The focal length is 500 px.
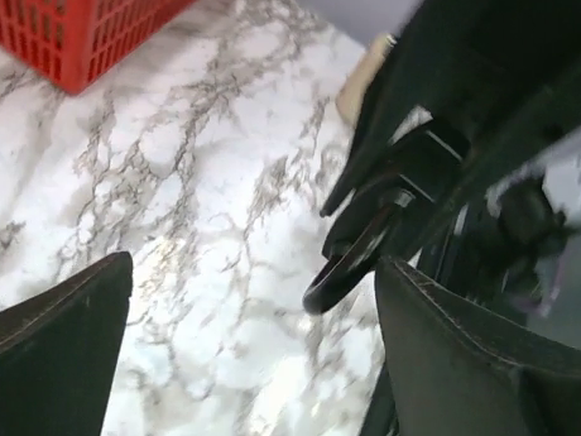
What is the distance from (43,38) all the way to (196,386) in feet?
1.196

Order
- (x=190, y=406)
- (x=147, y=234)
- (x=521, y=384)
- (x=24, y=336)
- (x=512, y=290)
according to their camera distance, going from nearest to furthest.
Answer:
(x=521, y=384) → (x=24, y=336) → (x=190, y=406) → (x=147, y=234) → (x=512, y=290)

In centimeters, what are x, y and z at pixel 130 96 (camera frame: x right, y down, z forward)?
(-18.8, -14.2, 56.9)

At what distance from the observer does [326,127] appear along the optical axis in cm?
67.6

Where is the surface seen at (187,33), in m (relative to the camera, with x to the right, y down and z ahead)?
(-0.140, -0.250, 0.657)

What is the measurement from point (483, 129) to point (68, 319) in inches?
6.96

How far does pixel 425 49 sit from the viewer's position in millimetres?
183

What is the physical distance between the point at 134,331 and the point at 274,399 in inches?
5.73

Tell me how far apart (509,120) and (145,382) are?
0.369m

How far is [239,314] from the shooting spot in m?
0.497

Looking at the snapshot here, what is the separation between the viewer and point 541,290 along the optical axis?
680 mm

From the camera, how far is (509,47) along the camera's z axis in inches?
7.17

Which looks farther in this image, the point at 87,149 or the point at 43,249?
the point at 87,149

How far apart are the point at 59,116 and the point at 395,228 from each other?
1.491ft

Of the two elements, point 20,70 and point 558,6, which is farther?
point 20,70

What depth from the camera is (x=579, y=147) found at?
52.7cm

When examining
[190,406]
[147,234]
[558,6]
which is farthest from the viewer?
[147,234]

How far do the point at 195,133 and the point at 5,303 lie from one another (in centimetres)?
27.4

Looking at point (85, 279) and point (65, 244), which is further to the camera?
point (65, 244)

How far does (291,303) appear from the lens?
0.525m

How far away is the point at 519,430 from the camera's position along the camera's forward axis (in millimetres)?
63

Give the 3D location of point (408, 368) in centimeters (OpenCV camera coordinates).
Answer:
(2.7, 3.4, 11.4)

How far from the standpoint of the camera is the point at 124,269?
0.471 feet
